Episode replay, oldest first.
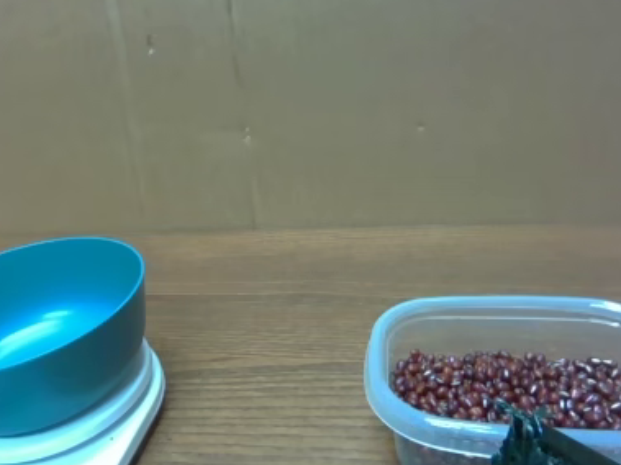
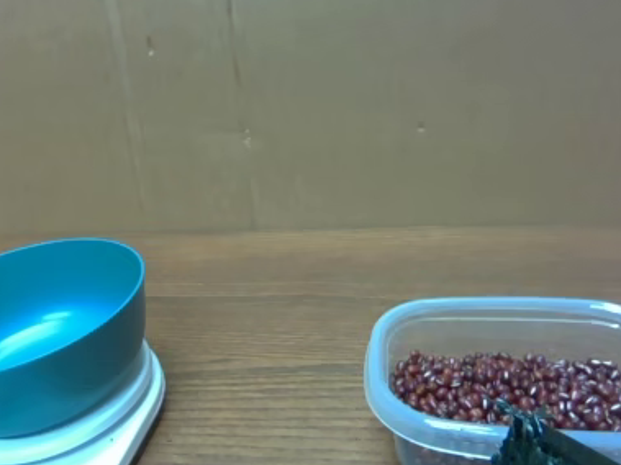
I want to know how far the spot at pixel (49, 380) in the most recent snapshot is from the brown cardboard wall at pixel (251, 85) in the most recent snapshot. My estimate is 40.4 centimeters.
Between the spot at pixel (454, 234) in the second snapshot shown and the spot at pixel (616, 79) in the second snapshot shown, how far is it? Straight line: 20.7 centimeters.
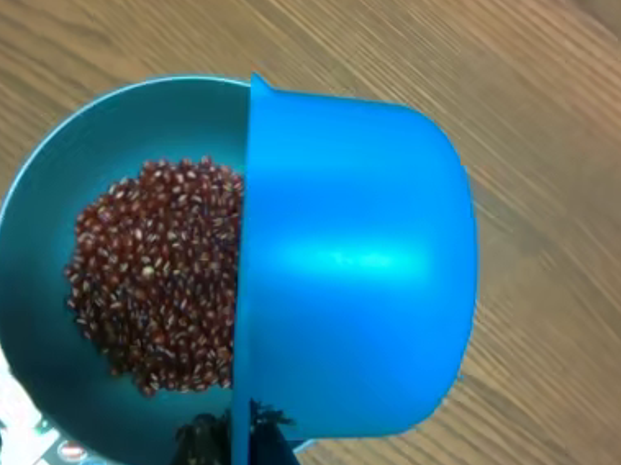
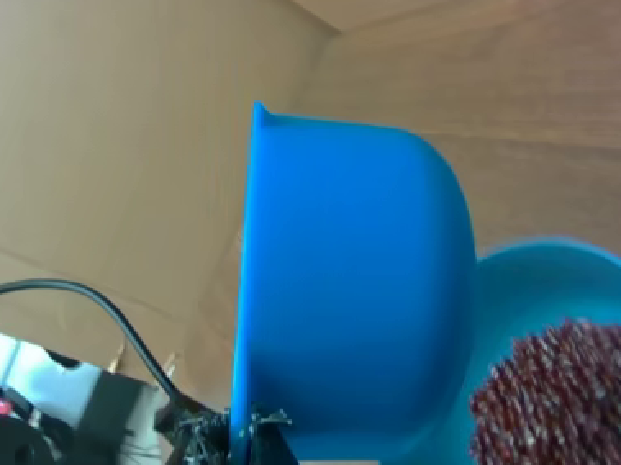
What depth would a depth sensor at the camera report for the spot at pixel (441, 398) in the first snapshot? About 29.8 centimeters.
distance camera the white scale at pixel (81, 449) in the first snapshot The camera is 30.3 centimeters from the white scale at pixel (81, 449) in the first snapshot.
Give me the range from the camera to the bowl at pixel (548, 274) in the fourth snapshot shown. The camera is 27.8 centimeters from the bowl at pixel (548, 274) in the fourth snapshot shown.
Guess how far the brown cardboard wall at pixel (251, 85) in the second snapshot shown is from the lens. About 58.6 centimeters.
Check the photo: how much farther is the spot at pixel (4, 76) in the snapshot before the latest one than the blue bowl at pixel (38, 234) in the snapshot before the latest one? I'd say 7.9 centimeters.
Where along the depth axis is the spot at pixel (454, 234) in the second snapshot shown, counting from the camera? Its depth is about 60.1 centimeters.
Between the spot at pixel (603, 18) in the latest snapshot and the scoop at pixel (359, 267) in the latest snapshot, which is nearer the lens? The scoop at pixel (359, 267) in the latest snapshot is nearer the lens.
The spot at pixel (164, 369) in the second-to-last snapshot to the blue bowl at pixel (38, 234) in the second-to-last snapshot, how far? Looks like 8.9 centimeters.
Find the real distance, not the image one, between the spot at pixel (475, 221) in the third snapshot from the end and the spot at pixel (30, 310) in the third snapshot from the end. 46.6 centimeters
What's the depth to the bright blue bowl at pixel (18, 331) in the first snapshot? Approximately 38.5 centimeters.
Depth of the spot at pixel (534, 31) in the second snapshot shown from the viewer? It's about 53.2 centimeters away.
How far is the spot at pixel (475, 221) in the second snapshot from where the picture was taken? I'd estimate 61.7 centimeters.
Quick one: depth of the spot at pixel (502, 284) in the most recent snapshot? Approximately 29.7 centimeters.
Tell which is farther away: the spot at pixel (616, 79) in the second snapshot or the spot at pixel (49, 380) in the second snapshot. The spot at pixel (616, 79) in the second snapshot is further.
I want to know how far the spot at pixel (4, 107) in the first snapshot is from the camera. The spot at pixel (4, 107) in the first snapshot sits about 63.3 centimeters away.
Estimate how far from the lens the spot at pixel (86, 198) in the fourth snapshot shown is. 96.7 centimeters.
